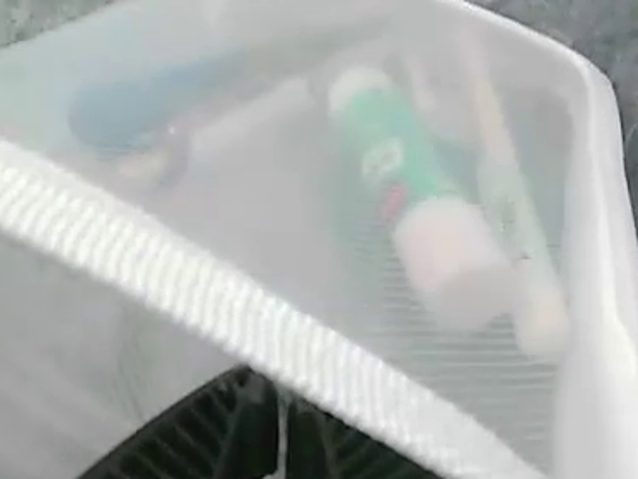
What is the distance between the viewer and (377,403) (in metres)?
0.11

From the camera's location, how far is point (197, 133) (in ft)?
0.76

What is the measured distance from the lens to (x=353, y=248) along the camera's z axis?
22.0 cm

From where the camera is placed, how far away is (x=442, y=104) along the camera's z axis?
10.19 inches

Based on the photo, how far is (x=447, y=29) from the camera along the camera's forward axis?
0.859 feet

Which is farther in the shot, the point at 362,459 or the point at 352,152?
the point at 352,152

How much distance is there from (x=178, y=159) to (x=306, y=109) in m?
0.04

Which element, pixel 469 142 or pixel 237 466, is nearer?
pixel 237 466

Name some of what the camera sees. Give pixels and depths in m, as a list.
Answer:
- pale stick (507, 191): 0.249 m

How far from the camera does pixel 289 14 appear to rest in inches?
10.45

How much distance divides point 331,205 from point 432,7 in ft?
0.28

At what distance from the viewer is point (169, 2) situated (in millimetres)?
272

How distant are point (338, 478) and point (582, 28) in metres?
0.20

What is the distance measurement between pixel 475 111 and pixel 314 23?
0.06 m

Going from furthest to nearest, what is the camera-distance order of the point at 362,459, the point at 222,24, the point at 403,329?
1. the point at 222,24
2. the point at 403,329
3. the point at 362,459

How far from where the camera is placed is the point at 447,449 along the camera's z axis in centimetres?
10.4

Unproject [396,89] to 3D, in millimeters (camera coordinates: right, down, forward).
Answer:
(26, -51, 260)

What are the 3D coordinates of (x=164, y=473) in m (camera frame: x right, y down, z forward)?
(-0.020, 0.031, 0.102)
